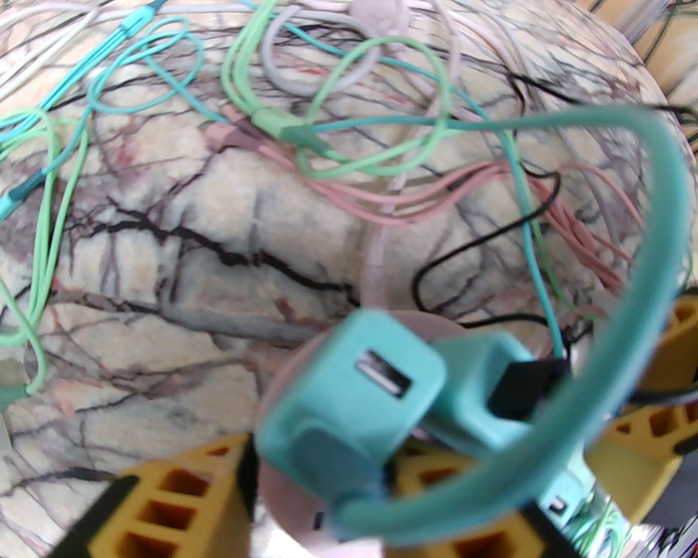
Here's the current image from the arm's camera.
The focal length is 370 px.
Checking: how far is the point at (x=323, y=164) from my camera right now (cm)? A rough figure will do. Seen from the camera, the point at (x=323, y=164) lies at a depth of 16 centimeters.
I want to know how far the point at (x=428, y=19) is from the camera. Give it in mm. The point at (x=428, y=19) is at a depth of 210 millimeters.
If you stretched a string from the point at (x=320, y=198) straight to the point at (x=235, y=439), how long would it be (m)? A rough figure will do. The distance of the point at (x=320, y=198) from the point at (x=235, y=439) is about 0.11 meters.
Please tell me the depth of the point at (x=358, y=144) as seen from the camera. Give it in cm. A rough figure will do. Relative to the camera, the point at (x=358, y=144) sits at a depth of 17 centimeters.
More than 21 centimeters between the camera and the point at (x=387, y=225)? no
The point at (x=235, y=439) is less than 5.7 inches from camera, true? yes
